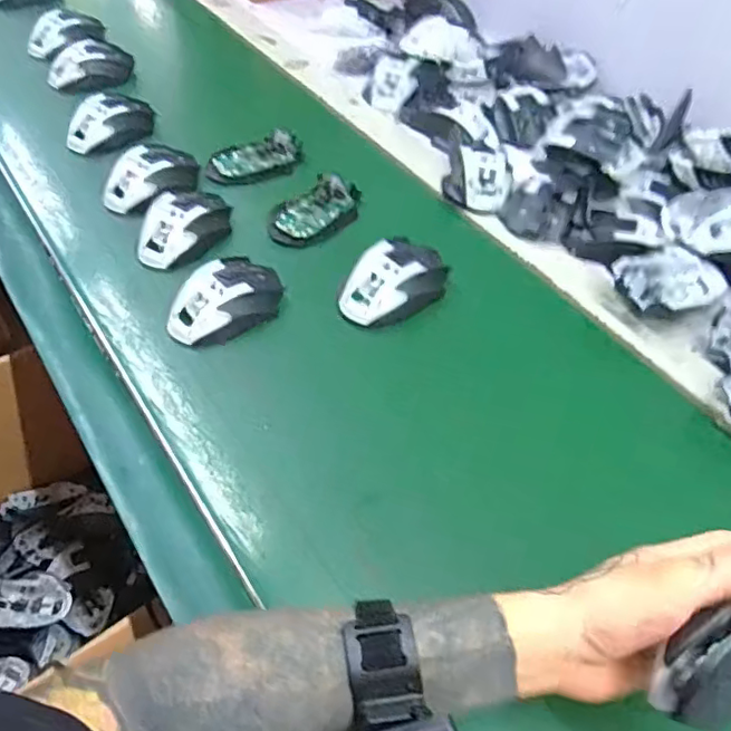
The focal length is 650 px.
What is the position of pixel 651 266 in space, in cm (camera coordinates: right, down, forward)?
(26.0, -8.7, 64.1)

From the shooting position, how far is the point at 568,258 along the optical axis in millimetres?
689

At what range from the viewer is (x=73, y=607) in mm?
813

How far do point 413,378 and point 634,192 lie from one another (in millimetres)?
294

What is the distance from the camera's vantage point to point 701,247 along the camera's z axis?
0.67 m

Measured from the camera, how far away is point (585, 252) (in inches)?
27.14

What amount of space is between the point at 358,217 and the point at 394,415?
22.9 cm

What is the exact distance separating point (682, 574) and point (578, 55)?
0.76 meters

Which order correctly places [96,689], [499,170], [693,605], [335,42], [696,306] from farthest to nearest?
[335,42], [499,170], [696,306], [693,605], [96,689]

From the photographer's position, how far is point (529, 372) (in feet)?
2.49

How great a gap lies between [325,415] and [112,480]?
319 mm

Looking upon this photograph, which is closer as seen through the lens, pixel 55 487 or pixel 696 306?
pixel 696 306

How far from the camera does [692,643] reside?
1.022 feet

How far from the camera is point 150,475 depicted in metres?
0.49

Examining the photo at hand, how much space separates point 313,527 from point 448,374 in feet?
0.80

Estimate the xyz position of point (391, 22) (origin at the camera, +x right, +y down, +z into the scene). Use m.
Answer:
(0.031, -0.487, 0.999)

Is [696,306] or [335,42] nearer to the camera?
[696,306]

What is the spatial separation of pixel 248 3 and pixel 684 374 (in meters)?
0.90

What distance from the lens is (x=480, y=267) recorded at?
0.75 meters

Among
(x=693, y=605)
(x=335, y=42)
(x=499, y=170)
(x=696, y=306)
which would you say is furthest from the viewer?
(x=335, y=42)

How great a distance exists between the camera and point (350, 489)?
2.536 feet

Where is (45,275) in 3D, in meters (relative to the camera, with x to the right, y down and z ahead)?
(-0.321, -0.089, 0.631)
